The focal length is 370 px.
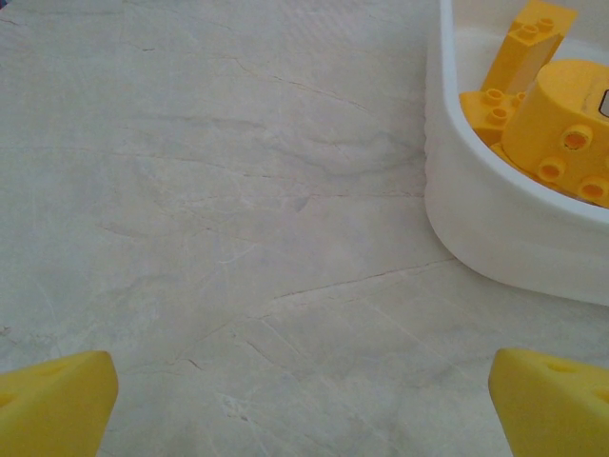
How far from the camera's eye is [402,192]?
0.193 metres

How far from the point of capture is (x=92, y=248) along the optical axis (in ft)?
0.553

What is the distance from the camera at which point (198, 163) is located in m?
0.201

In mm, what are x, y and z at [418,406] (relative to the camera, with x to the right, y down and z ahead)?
(43, 64, 134)

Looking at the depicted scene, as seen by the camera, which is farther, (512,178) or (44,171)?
(44,171)

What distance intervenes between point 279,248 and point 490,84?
0.562 feet

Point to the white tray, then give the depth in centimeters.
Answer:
(495,219), 12.8 centimeters

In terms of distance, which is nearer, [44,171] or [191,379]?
[191,379]

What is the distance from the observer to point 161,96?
0.234 meters

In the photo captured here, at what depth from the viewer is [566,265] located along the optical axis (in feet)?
0.429

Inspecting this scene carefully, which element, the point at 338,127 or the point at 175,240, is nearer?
the point at 175,240

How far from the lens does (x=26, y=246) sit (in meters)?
0.168

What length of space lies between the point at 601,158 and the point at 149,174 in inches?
7.76

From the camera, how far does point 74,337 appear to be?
0.145 m

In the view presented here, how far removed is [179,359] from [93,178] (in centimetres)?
11.0

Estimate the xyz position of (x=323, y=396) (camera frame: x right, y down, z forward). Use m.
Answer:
(0.009, 0.060, 0.135)

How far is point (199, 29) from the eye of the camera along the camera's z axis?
0.931 ft

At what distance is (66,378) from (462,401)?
0.417 feet
